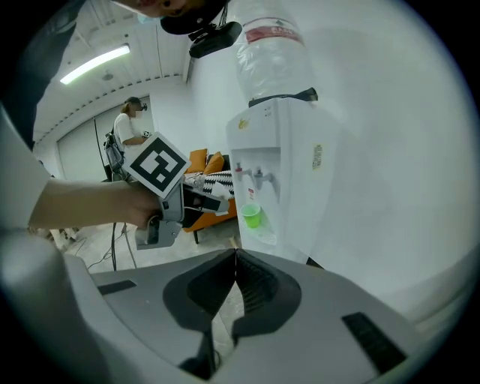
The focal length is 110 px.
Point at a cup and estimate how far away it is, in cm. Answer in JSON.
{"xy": [252, 217], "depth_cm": 37.7}
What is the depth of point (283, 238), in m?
0.304
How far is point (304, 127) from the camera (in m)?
0.197
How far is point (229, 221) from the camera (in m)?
1.176
